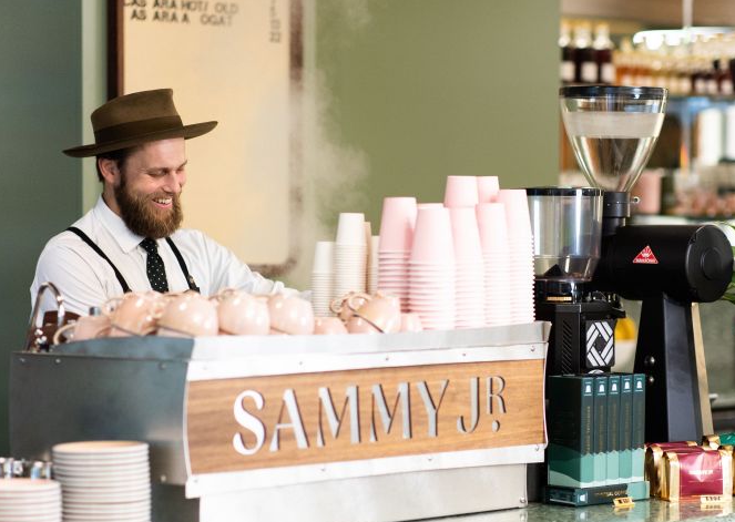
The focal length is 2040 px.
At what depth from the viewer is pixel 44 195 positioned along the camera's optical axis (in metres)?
5.84

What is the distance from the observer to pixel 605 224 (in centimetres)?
435

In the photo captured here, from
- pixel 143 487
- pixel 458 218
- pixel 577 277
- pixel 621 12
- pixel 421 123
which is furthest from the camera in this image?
pixel 621 12

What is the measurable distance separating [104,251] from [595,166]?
51.5 inches

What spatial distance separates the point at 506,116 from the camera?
7280 millimetres

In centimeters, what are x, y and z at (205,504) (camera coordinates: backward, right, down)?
(-289, -23, 34)

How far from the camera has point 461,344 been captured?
338cm

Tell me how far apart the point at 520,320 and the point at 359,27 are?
3.19 metres

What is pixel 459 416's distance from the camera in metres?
3.36

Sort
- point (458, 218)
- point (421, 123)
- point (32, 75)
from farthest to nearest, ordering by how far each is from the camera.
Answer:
point (421, 123) > point (32, 75) > point (458, 218)

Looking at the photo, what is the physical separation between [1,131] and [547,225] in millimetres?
2207

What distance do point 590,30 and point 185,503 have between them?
26.3ft

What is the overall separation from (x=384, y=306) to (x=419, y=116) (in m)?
3.72

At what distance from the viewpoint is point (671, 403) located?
417 cm

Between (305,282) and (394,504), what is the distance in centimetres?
320

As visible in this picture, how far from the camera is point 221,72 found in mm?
6154

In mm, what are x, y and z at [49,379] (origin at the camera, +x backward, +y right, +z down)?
(-3117, -486, 181)

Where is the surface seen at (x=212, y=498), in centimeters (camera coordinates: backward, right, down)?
(-290, -22, 34)

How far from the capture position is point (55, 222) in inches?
229

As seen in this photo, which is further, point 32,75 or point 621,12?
point 621,12

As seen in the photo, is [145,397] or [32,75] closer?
[145,397]

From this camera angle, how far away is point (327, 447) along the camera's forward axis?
3098mm

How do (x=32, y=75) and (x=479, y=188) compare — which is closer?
(x=479, y=188)
